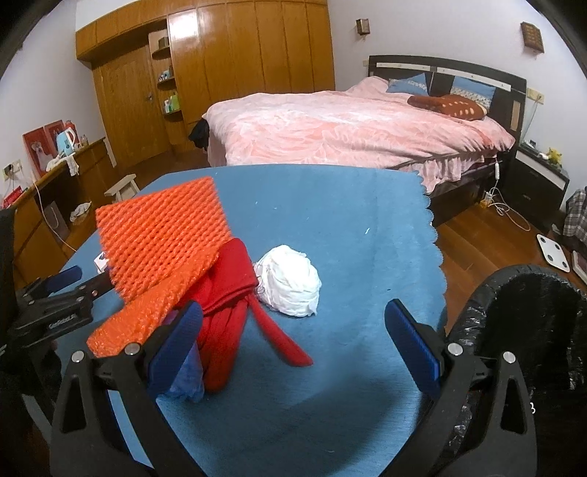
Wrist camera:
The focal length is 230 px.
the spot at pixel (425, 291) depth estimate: 180 mm
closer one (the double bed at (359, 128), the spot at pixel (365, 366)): The spot at pixel (365, 366)
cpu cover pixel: Cpu cover not found
